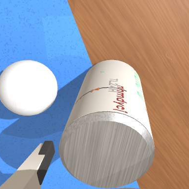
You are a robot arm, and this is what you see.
Operator question: how far should I jog the arm left/right and up/down to center on the can seen at (108, 128) in mm? Roughly is fine. Tell me briefly.
It needs 12 mm left and 4 mm up.
Which way should I jog the tool to line it up with the ball seen at (27, 87), left or right? Tell me briefly.
Pretty sure it's left.
How far off is the can seen at (108, 128) from whoever took this picture in mm? Roughly is fine. Tell me briefly.
142 mm, roughly.
Along the line the hand is pointing, how far ahead of the fingertips does the ball seen at (27, 87) lie in mm? Roughly is fine. Tell me briefly.
About 79 mm, forward only.
